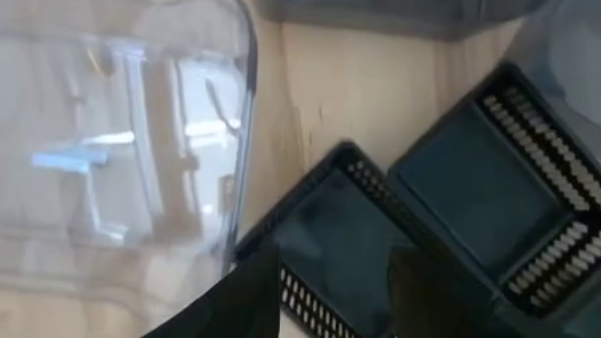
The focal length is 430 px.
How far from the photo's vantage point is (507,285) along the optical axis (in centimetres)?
33.7

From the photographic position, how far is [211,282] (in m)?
0.34

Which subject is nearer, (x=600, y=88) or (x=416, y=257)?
(x=416, y=257)

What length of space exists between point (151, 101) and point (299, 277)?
0.18 metres

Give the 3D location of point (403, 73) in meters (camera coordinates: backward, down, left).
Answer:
(-0.340, -0.074, -0.080)

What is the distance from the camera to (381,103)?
0.34m

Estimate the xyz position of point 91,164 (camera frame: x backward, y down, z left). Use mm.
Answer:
(-327, -3, 160)

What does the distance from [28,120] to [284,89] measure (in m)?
0.20

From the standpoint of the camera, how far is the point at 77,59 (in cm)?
32.5

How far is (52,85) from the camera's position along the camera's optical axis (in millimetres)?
325

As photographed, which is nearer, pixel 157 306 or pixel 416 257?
pixel 416 257

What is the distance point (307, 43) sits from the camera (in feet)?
1.10

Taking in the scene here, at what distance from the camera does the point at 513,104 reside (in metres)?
0.31

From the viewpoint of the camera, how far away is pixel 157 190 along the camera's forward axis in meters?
0.33

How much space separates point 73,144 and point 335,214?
208mm

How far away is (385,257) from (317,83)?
0.15 metres

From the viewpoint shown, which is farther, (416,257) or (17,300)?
(17,300)

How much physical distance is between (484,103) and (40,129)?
0.34 m

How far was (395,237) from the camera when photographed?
0.34 metres

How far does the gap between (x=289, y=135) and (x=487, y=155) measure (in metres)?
0.16

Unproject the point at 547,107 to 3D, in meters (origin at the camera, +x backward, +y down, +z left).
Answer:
(-0.293, -0.042, -0.167)
